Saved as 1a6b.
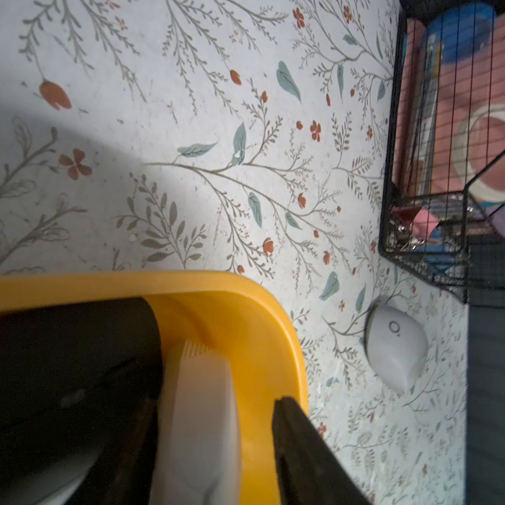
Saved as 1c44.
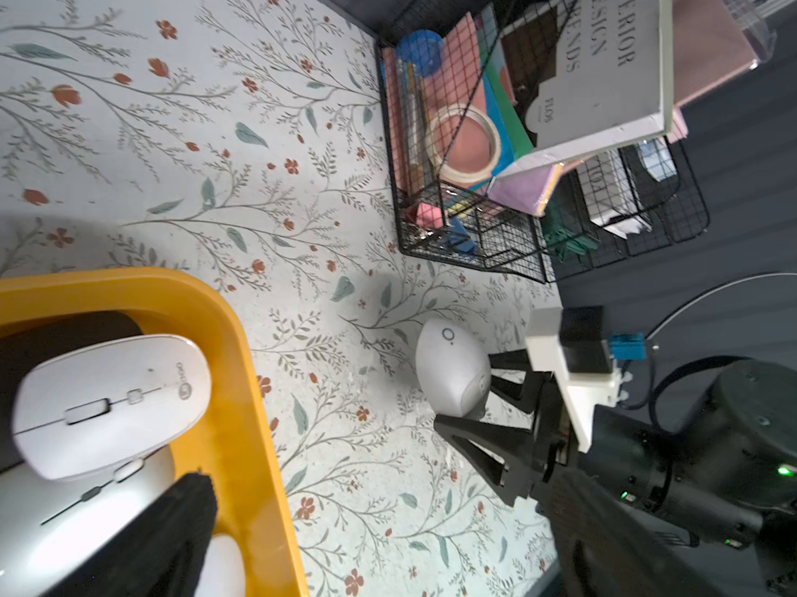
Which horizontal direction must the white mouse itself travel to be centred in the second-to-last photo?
left

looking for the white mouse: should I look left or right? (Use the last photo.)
left

